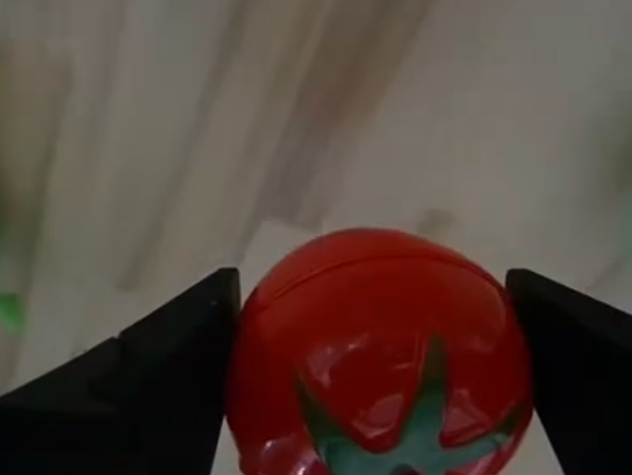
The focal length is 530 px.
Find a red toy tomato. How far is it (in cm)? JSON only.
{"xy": [382, 400], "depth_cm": 7.5}
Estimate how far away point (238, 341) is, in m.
0.09
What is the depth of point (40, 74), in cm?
15.6
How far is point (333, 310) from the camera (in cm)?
7.9
